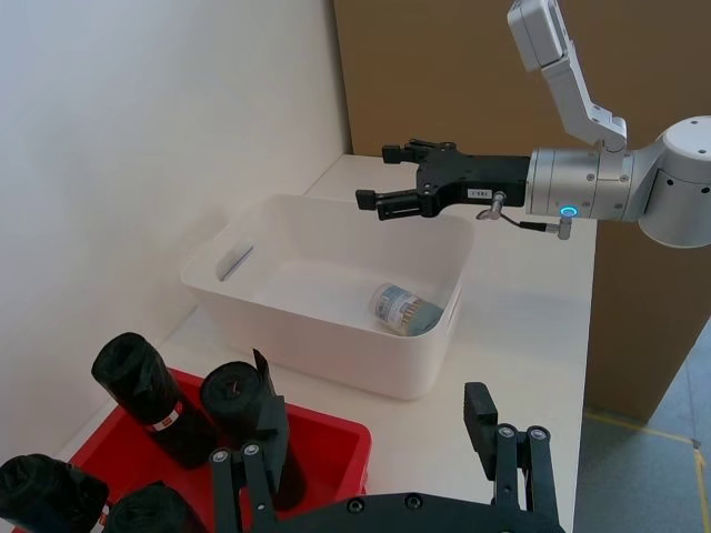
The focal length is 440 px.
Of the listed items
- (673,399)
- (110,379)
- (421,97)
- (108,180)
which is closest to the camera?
(110,379)

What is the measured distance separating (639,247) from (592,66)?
0.348 metres

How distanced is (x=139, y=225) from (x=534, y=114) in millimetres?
642

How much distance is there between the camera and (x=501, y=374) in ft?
1.560

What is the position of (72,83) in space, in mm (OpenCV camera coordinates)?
(-276, -171, 420)

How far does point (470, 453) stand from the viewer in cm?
41.1

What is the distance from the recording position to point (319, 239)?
0.615 meters

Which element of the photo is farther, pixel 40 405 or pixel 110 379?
pixel 40 405

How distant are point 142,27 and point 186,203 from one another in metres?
0.208

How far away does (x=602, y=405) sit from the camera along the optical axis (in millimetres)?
1085

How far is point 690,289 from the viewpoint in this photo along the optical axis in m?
0.813

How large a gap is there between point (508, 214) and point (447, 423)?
15.46 inches

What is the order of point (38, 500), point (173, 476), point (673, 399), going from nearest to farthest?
point (38, 500), point (173, 476), point (673, 399)

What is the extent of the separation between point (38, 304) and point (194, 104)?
0.300 meters

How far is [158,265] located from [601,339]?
914 millimetres

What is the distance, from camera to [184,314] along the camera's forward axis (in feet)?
1.992

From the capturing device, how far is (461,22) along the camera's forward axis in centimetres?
71.2

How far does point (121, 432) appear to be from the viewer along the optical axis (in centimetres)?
41.1

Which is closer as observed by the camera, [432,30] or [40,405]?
[40,405]

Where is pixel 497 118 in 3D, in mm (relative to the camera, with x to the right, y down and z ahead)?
(248, -254, 777)

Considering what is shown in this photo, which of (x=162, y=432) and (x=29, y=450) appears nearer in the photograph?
(x=162, y=432)

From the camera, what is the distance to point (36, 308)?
0.420 metres

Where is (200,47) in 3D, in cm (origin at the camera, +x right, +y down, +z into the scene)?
(-20.1, -27.3, 55.6)
